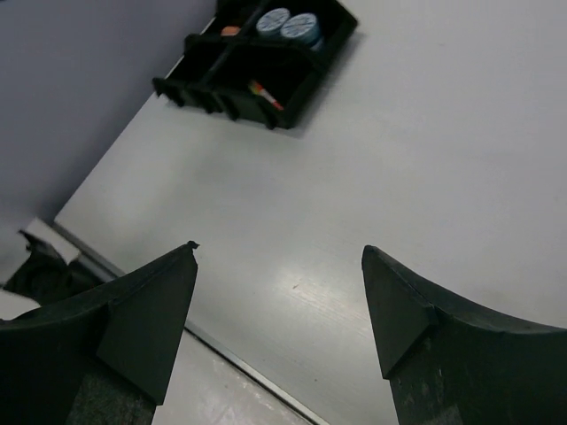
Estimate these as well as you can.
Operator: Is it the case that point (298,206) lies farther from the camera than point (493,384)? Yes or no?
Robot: Yes.
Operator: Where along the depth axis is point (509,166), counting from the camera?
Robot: About 41.3 cm.
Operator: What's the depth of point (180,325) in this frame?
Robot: About 13.3 cm.
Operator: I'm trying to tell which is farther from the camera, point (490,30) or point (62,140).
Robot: Point (62,140).
